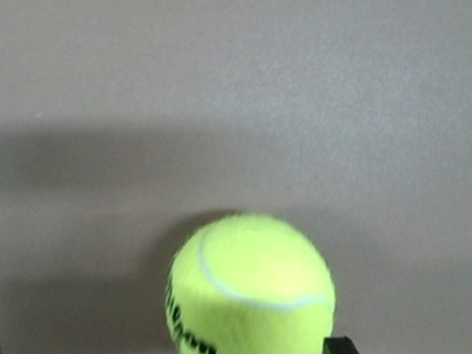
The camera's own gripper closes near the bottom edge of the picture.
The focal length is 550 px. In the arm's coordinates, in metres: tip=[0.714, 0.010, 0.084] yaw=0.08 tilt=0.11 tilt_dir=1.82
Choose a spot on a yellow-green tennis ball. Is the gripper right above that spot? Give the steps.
Yellow-green tennis ball: at (250, 298)
Going straight down, the gripper lands at: (171, 309)
Error right in the image: about 0.029 m
Error up in the image: about 0.006 m
Image right, in the arm's axes = (cos(yaw), sin(yaw)) = (cos(0.08), sin(0.08)) = (0.997, 0.080)
Image up, in the arm's axes = (-sin(yaw), cos(yaw)) = (-0.080, 0.997)
Move = error right * image right + error up * image up = 0.029 * (0.997, 0.080) + 0.006 * (-0.080, 0.997) = (0.028, 0.008) m
Target = tip + move = (0.714, 0.010) + (0.028, 0.008) = (0.742, 0.018) m
Length of the move = sqrt(0.028^2 + 0.008^2) = 0.029 m
Lined up (within 0.02 m)? 0.029 >= 0.02, so no
